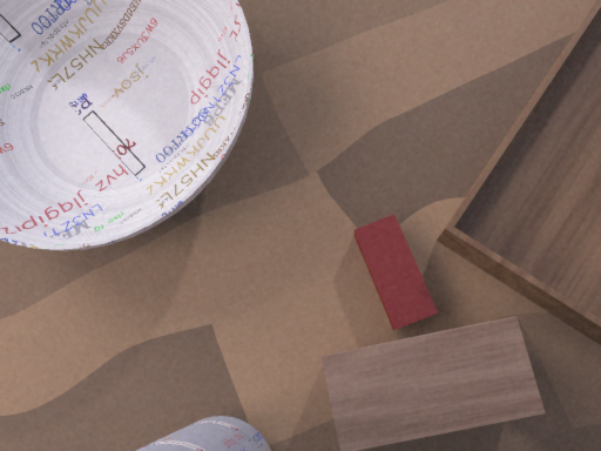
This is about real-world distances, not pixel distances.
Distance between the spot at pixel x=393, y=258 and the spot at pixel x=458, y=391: 6.9 cm
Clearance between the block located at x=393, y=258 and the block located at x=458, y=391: 0.5 cm
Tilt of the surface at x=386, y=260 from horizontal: 0 deg
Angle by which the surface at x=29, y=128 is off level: 25 deg
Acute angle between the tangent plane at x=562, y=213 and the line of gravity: 90 deg
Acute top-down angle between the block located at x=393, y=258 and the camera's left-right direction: 69 deg
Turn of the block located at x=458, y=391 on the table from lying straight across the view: 11 deg
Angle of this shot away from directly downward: 14 deg
